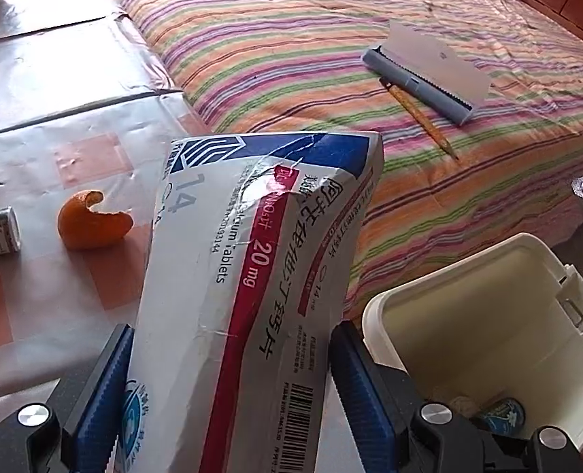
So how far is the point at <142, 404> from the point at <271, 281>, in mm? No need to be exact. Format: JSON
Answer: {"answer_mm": 41}
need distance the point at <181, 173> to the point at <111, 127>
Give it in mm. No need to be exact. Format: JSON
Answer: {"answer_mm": 254}
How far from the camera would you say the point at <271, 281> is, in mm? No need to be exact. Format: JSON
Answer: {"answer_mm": 96}
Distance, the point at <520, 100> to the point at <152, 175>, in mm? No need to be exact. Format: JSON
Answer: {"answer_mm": 576}
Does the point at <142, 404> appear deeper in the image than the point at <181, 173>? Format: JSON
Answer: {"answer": false}
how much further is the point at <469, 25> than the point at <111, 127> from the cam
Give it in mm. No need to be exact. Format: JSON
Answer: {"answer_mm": 525}
